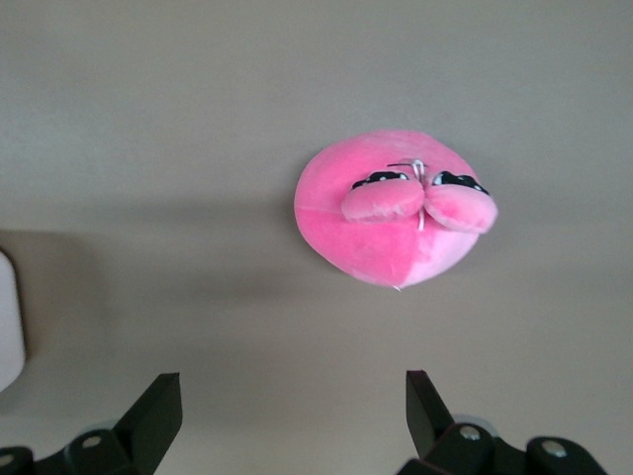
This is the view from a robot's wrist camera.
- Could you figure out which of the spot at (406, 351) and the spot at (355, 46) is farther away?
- the spot at (406, 351)
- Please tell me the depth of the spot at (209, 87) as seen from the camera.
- roughly 0.434 m
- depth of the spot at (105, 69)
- roughly 0.434 m
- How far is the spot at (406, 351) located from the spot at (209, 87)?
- roughly 0.398 m
